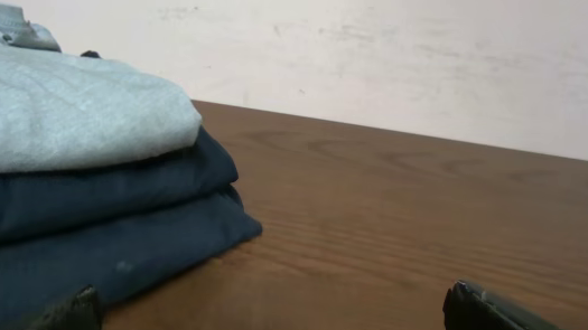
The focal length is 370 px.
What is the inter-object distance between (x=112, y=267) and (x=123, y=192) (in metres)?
0.05

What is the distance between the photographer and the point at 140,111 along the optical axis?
0.749ft

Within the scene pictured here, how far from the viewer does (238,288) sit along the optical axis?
29.3 cm

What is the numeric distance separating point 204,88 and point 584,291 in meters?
0.55

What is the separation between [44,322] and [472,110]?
2.150ft

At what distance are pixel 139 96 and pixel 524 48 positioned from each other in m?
0.57

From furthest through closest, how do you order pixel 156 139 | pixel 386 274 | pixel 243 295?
pixel 386 274 > pixel 243 295 > pixel 156 139

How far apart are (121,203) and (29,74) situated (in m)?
0.09

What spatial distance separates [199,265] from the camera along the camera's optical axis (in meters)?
0.30

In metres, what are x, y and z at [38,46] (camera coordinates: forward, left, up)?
(0.251, 0.183, 0.085)

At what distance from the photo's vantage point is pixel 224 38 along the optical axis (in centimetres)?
55.0

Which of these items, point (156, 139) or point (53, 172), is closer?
point (53, 172)

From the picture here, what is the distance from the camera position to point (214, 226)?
0.30m

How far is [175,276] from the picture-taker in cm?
28.9

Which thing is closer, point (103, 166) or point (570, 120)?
point (103, 166)

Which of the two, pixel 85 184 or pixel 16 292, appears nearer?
pixel 16 292

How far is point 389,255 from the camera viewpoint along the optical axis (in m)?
0.36

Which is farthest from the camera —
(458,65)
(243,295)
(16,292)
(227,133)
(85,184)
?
(458,65)

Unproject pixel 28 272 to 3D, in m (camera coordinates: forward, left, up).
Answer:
(0.194, 0.149, -0.060)

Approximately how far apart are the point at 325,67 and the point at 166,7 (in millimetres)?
254

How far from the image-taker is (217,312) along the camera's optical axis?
0.27 m

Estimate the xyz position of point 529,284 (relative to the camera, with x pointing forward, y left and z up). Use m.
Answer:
(0.361, -0.229, -0.117)

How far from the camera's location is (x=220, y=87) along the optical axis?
1.929ft
